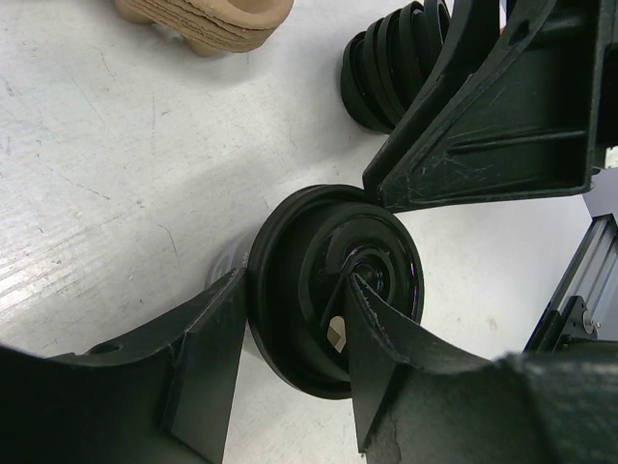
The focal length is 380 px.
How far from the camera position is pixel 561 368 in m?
0.032

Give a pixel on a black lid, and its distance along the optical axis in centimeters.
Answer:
[299, 256], 13.4 centimeters

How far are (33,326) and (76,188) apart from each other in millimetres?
70

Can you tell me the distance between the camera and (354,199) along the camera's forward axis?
0.533 feet

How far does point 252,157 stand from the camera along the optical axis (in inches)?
10.08

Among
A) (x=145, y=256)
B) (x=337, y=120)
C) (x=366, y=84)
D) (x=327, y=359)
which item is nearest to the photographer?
(x=327, y=359)

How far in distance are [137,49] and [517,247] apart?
421 mm

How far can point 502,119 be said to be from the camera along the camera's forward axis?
5.92 inches

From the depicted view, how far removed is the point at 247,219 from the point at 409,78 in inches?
5.81

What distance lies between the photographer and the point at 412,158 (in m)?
0.155

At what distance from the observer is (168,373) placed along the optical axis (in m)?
0.068

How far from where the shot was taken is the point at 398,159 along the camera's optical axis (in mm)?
186

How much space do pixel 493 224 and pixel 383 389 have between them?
397mm

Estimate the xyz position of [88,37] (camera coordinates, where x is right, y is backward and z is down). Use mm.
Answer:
(-122, -209, -111)

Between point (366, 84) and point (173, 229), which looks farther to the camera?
point (366, 84)

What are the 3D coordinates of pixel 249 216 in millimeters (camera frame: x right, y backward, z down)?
(-37, -248, -13)

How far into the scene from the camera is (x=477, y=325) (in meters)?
0.368

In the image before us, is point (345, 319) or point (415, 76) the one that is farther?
point (415, 76)
